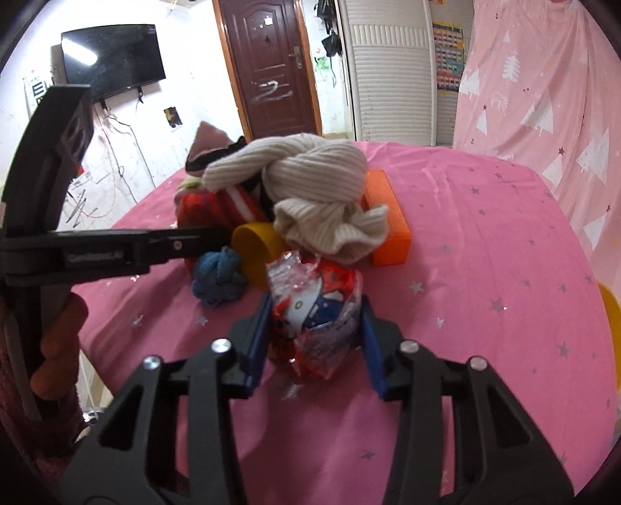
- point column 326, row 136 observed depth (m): 2.53
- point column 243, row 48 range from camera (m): 1.85
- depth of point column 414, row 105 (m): 1.71
